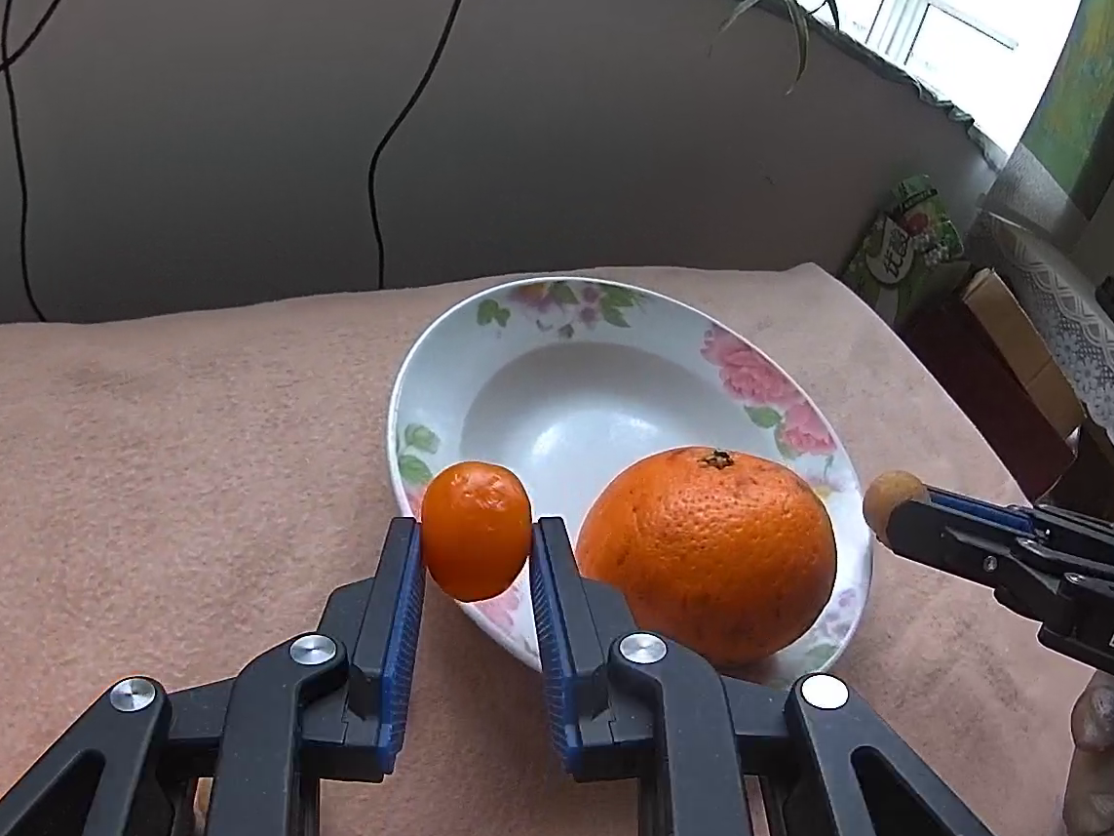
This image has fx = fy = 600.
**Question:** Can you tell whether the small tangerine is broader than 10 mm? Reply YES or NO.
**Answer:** YES.

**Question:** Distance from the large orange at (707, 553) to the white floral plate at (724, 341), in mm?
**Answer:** About 146 mm.

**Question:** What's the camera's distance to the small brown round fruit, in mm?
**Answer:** About 156 mm.

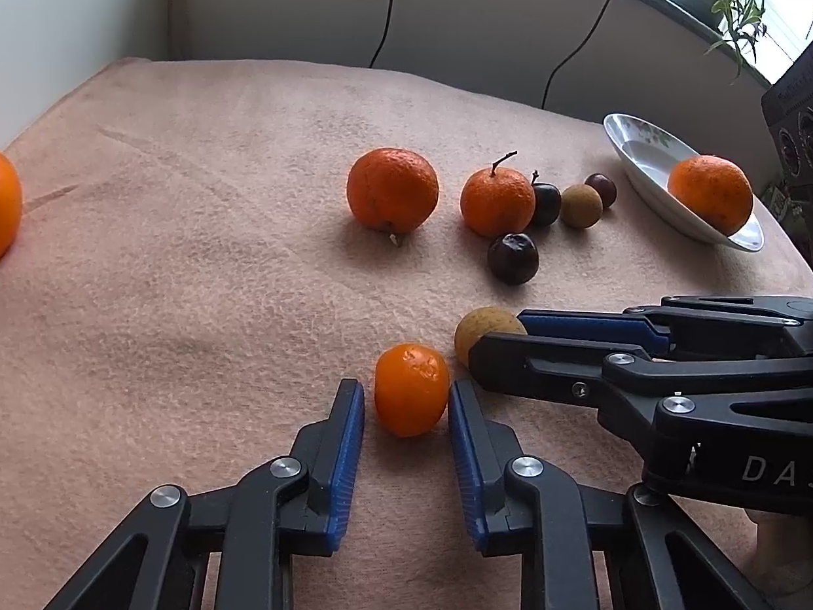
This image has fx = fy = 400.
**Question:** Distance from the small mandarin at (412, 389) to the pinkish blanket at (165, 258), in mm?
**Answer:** About 113 mm.

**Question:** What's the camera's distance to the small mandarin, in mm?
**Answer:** About 112 mm.

